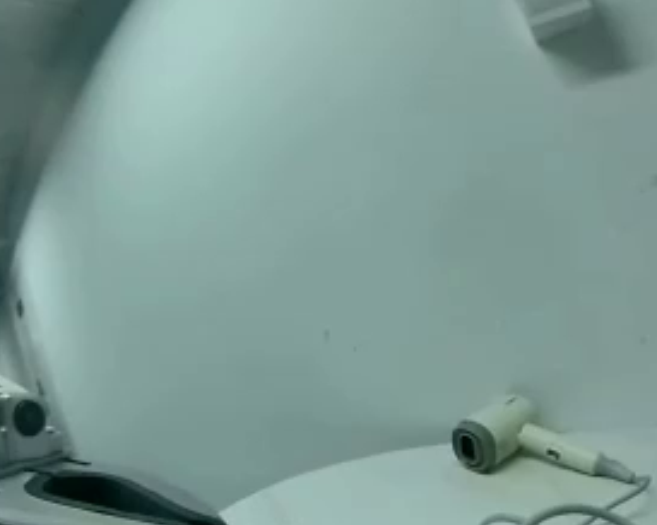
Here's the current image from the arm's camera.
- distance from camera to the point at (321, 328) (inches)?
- roughly 27.2 inches
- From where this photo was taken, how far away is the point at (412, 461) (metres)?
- roughly 0.502 metres
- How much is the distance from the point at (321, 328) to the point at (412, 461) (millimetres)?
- roughly 299 millimetres
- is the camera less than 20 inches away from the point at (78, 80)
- no
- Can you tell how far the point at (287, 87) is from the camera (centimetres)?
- roughly 70.0 centimetres
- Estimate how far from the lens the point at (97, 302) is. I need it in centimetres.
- roughly 135.1 centimetres
